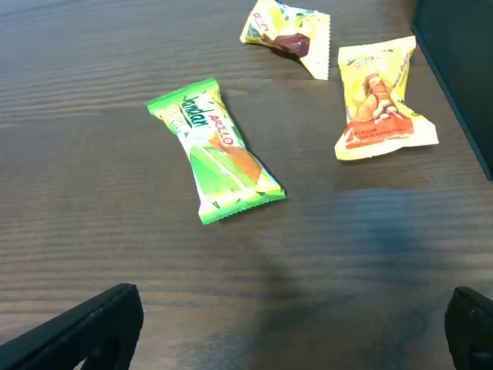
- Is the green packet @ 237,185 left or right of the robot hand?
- Left
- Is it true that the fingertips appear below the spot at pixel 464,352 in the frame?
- No
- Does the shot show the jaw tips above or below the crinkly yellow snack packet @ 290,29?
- Below
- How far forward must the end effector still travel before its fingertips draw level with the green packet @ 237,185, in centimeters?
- Approximately 12.0cm
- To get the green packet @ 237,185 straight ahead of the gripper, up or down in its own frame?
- Down
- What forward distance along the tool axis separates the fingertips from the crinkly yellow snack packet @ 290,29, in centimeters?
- Approximately 24.9cm
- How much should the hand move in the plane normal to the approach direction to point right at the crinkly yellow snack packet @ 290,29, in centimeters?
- Left: 0.1cm / up: 6.7cm
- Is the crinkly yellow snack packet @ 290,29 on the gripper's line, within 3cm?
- No
